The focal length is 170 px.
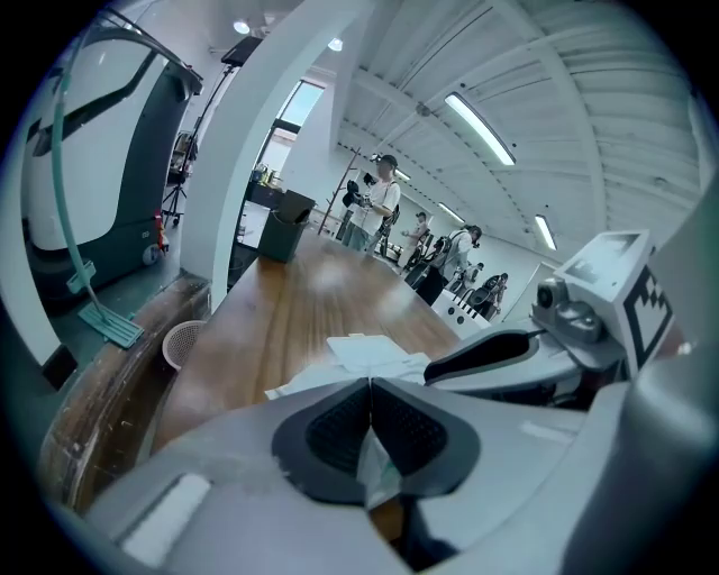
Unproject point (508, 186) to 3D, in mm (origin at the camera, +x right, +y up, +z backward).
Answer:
(2562, 1838, -2170)

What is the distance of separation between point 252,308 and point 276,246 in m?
0.203

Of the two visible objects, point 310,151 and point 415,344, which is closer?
point 415,344

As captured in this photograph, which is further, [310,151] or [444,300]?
[310,151]

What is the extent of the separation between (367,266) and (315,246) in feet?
0.776

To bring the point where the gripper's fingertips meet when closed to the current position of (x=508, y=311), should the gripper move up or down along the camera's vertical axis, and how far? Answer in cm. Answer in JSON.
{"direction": "down", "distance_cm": 45.9}

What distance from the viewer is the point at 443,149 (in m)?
2.354

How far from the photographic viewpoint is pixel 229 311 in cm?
18.5

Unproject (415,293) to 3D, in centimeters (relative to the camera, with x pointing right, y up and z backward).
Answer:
(21.9, -1.3, -70.1)

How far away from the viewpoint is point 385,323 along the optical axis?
0.355 m

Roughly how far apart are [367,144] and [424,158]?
4.546ft

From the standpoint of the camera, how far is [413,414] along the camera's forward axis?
67 mm

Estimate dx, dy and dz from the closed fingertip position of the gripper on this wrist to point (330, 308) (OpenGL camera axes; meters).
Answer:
(-0.069, 0.020, -0.202)

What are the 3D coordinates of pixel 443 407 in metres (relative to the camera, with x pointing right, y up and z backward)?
(0.036, -0.052, -0.063)

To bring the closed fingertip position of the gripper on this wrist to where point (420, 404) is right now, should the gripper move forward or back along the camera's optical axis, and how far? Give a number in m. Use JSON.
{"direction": "back", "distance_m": 0.042}

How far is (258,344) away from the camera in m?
0.172

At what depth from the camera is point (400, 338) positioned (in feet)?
1.087

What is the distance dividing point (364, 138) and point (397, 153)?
821mm

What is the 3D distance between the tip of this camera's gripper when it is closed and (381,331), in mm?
214

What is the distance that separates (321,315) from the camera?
0.281 meters

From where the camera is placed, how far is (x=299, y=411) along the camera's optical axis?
63 millimetres

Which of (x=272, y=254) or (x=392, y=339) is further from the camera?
(x=272, y=254)

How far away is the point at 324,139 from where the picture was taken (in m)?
3.953

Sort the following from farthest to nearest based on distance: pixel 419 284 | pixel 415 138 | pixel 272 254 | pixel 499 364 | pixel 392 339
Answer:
pixel 415 138, pixel 419 284, pixel 272 254, pixel 392 339, pixel 499 364

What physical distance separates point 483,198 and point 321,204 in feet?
14.407

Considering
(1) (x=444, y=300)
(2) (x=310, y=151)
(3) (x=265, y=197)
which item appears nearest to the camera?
(3) (x=265, y=197)

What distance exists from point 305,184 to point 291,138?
62.59 inches
